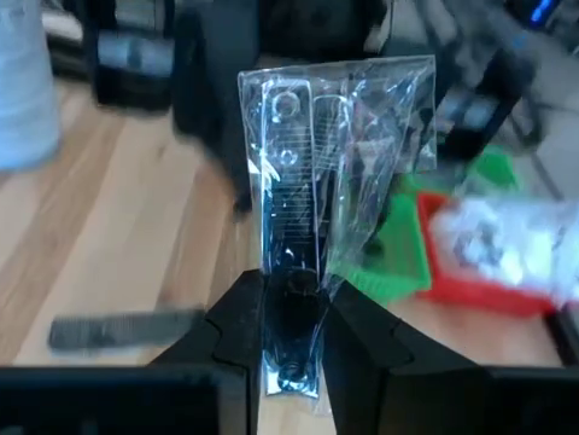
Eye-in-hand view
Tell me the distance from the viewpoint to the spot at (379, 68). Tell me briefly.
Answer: The range from the camera to the spot at (379, 68) is 95 mm.
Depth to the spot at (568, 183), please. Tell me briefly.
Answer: The spot at (568, 183) lies at roughly 2563 mm from the camera.
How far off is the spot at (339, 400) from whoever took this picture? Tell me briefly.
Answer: Along the camera's viewing axis, the spot at (339, 400) is 82 mm out.
